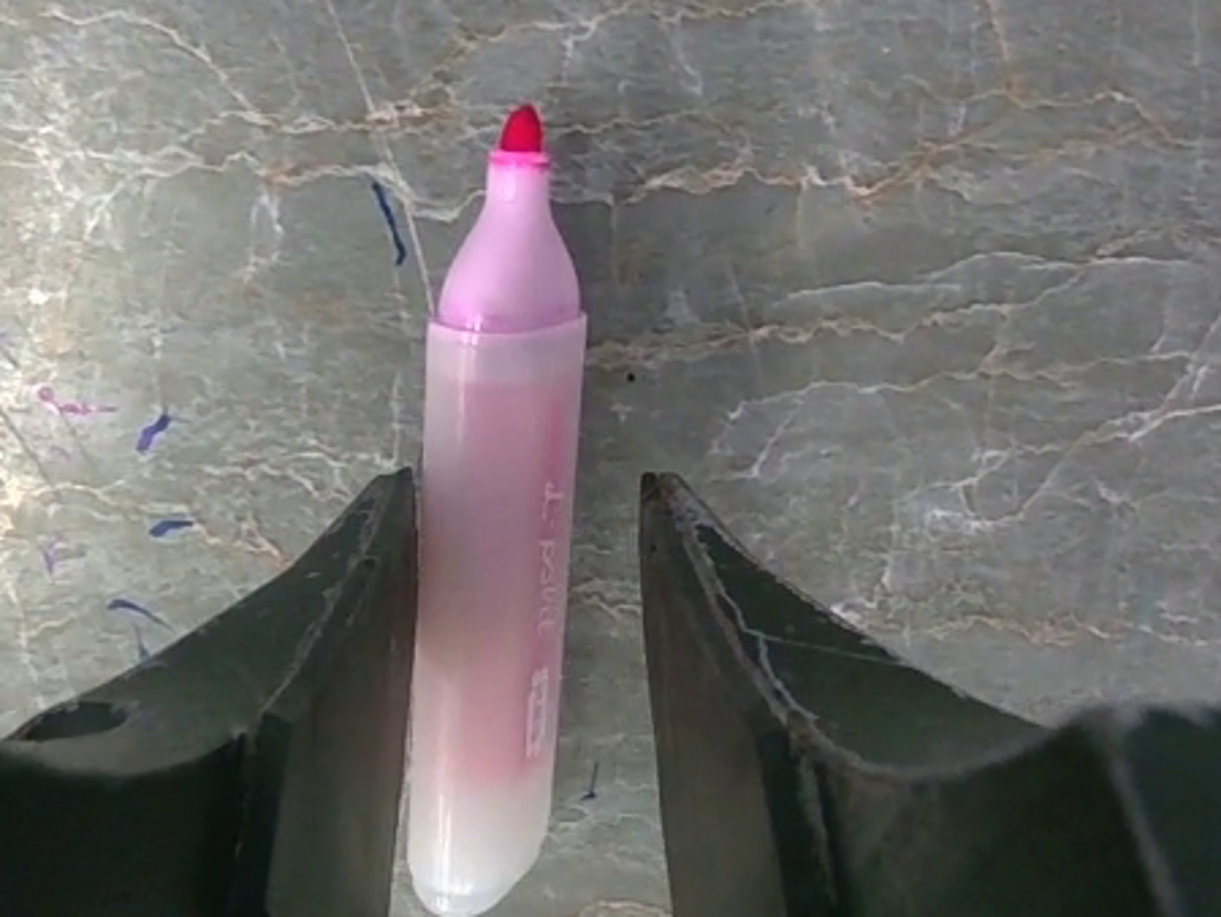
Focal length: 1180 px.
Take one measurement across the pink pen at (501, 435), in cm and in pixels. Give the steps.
Actual size ~ 10.2 cm
Edge pixels: (479, 912), (517, 112)
Size in pixels = sqrt((517 - 479)**2 + (912 - 112)**2) = 801 px
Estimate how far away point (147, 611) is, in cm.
16.3
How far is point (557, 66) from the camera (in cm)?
14.7
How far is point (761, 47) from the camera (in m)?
0.147
